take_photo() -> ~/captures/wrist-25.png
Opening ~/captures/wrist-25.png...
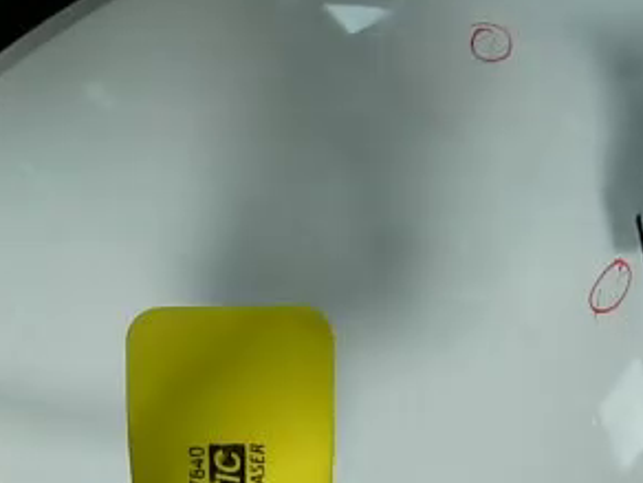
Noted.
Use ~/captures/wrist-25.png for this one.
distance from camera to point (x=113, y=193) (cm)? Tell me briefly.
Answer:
The z-distance from the camera to point (x=113, y=193) is 20.6 centimeters.
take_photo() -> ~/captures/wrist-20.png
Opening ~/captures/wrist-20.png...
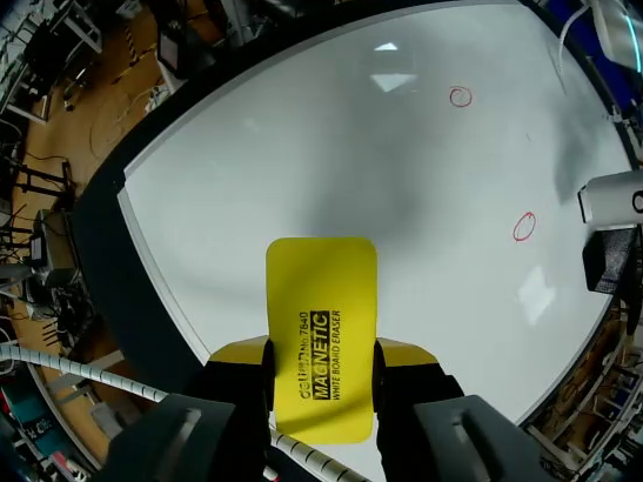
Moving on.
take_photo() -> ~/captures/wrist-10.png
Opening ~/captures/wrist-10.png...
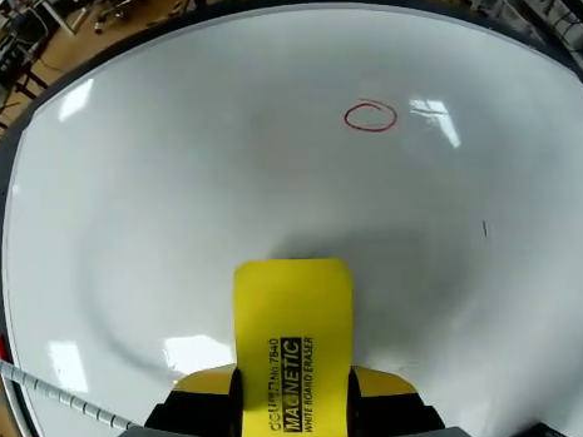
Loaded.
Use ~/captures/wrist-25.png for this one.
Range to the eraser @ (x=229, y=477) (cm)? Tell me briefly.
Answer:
The eraser @ (x=229, y=477) appears at a camera distance of 8.6 centimeters.
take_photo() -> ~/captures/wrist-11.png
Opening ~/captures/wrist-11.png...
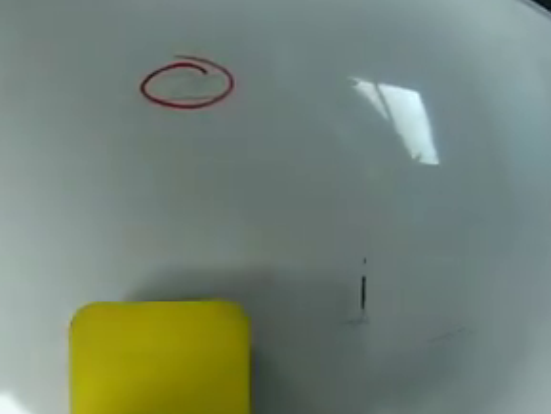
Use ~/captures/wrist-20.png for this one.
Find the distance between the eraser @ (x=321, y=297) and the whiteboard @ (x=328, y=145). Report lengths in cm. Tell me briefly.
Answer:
distance from the eraser @ (x=321, y=297) to the whiteboard @ (x=328, y=145) is roughly 16.1 centimeters
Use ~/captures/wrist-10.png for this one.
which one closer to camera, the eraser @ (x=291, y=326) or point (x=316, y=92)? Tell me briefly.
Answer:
Looking at the eraser @ (x=291, y=326) and point (x=316, y=92), what sits nearer the lens is the eraser @ (x=291, y=326).
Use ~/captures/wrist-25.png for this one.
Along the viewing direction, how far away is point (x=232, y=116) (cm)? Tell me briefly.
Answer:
The z-distance from the camera to point (x=232, y=116) is 22.2 centimeters.
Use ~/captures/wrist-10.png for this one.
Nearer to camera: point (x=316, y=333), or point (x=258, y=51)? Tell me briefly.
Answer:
Point (x=316, y=333) and point (x=258, y=51) differ in depth, and the closer of them is point (x=316, y=333).
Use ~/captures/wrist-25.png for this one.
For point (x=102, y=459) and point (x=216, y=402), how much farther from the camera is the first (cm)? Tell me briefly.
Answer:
The extra depth of point (x=102, y=459) over point (x=216, y=402) is 9.3 centimeters.
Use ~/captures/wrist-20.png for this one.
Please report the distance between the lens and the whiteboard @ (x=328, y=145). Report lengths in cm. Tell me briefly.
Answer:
The camera is separated from the whiteboard @ (x=328, y=145) by 21.4 centimeters.
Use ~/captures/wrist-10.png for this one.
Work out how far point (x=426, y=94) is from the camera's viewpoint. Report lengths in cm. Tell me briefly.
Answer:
The depth of point (x=426, y=94) is 16.7 centimeters.
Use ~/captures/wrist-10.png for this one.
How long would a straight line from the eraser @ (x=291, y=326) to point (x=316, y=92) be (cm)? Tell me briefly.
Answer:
The Euclidean distance from the eraser @ (x=291, y=326) to point (x=316, y=92) measures 15.1 centimeters.
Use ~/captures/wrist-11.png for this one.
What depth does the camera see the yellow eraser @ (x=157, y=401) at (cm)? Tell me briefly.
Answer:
The yellow eraser @ (x=157, y=401) appears at a camera distance of 8.3 centimeters.
